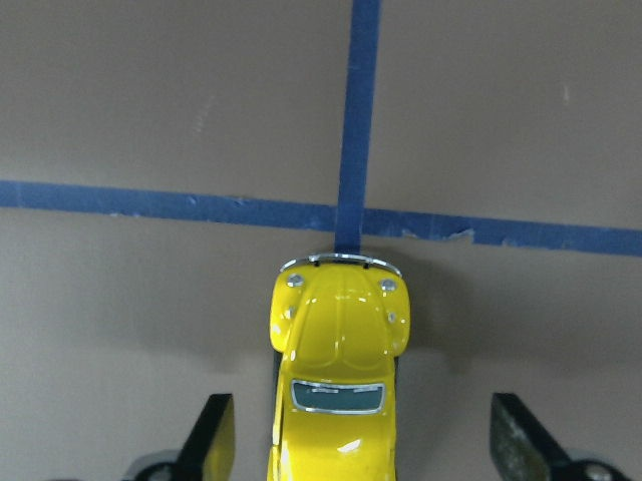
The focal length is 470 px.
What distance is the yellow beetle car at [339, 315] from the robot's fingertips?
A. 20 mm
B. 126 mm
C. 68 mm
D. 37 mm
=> D
